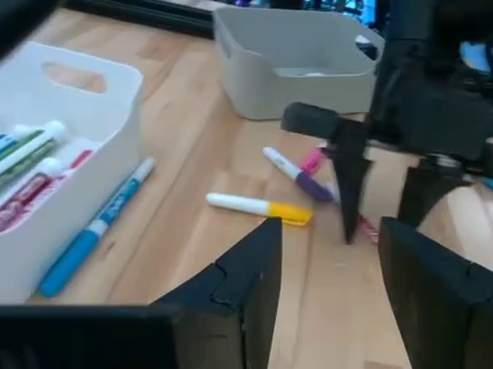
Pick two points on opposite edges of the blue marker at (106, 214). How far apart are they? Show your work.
True size ≈ 13.3 cm
Opposite edges: (43, 295), (150, 159)
Apparent size = √((150 - 43)² + (295 - 159)²) = 173 px
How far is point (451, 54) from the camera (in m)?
0.222
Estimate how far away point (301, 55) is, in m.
0.521
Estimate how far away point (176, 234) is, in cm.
27.1
